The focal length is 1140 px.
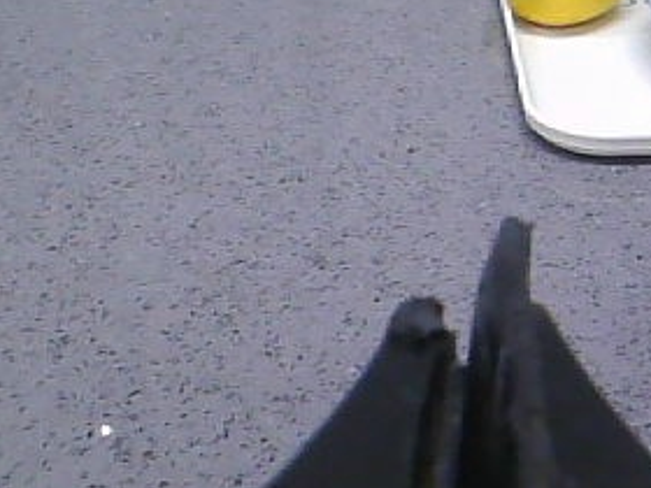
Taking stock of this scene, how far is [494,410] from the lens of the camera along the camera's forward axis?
10.4 centimetres

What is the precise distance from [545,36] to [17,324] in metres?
0.31

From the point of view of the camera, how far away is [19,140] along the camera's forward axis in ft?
1.66

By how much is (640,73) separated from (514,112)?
0.07 meters

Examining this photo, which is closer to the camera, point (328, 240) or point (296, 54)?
point (328, 240)

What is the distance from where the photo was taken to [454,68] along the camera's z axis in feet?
1.79

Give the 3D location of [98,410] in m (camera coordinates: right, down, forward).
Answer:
(-0.064, 0.047, 0.351)

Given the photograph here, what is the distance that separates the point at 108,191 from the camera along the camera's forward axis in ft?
1.51

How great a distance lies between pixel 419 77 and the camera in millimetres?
538

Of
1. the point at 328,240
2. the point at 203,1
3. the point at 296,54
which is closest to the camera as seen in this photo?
the point at 328,240

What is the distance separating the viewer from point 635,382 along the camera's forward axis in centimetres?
34.2

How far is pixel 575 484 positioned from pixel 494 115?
42.8 centimetres

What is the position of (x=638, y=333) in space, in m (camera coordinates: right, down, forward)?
(0.100, 0.029, 0.361)

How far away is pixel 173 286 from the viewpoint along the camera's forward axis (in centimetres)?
40.2

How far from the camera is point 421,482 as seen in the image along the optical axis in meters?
0.09

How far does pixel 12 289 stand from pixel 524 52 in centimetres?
27.1

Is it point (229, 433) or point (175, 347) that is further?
point (175, 347)

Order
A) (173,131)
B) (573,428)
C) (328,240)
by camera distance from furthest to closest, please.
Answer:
(173,131), (328,240), (573,428)

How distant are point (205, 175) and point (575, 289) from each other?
16.2 cm

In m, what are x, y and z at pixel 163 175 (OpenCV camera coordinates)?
(-0.064, -0.028, 0.470)

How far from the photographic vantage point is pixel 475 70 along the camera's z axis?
21.39 inches

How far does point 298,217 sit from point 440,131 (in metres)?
0.09

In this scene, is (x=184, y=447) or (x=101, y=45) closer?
(x=184, y=447)
